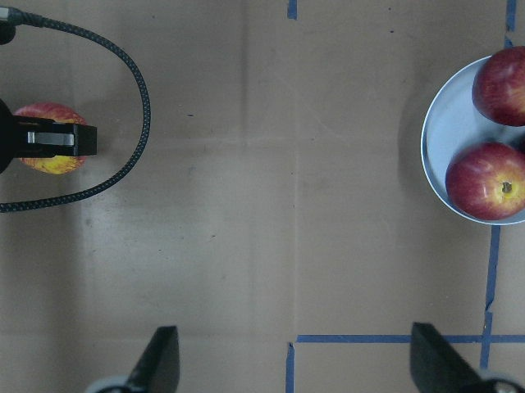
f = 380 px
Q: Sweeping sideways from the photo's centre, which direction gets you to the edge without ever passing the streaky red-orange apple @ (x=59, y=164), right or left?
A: right
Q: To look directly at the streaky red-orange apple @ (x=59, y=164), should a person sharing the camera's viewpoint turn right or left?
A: left
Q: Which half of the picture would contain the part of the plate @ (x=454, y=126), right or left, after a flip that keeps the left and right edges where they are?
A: right
